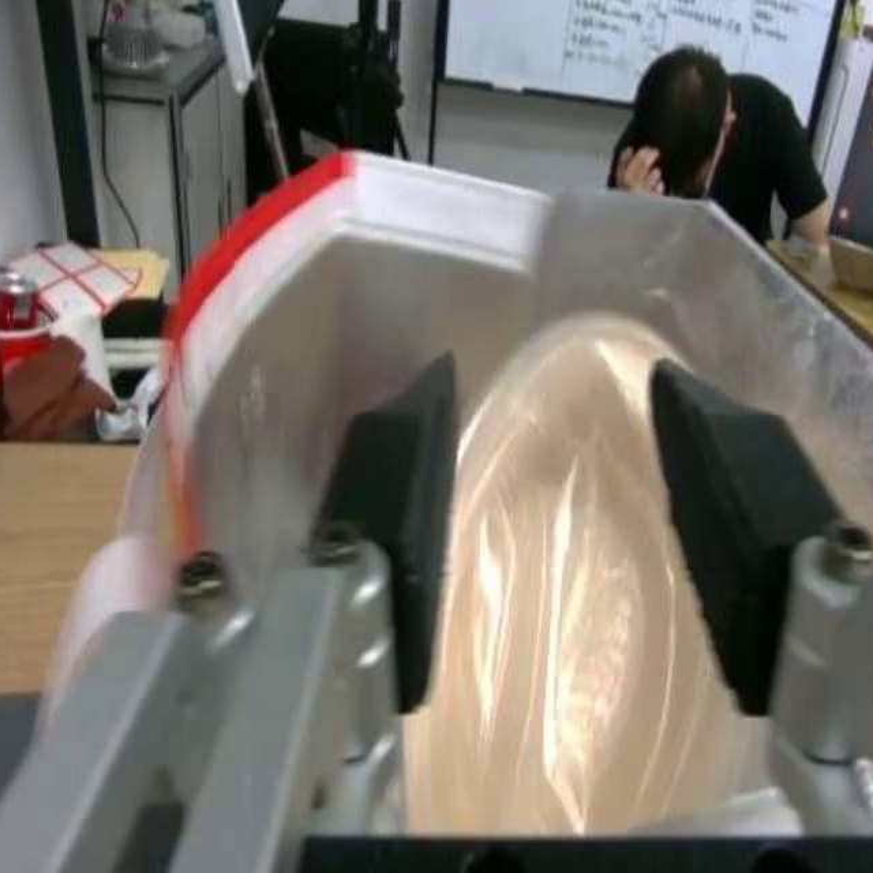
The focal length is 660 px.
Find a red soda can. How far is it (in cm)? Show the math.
Position in the image: (17, 298)
Endpoints: (14, 272), (14, 329)
Size in pixels = 329 − 272 = 57 px
True size ≈ 8.2 cm
Distance = focal length × true size / size in pixels = 660 × 8.2 / 57 = 94.9 cm
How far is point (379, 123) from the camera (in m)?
1.892
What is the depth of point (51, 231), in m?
1.177
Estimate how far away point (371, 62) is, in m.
1.828
